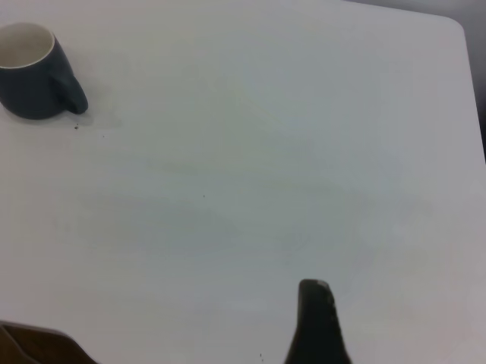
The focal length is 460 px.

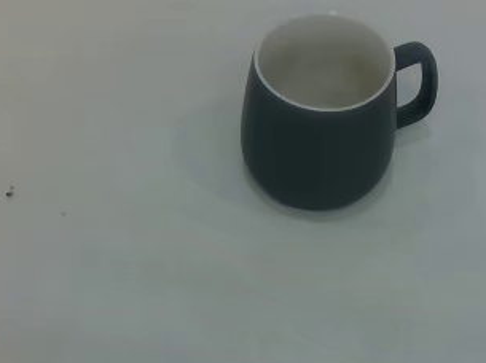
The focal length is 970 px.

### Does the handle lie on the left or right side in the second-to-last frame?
left

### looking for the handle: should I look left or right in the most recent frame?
right

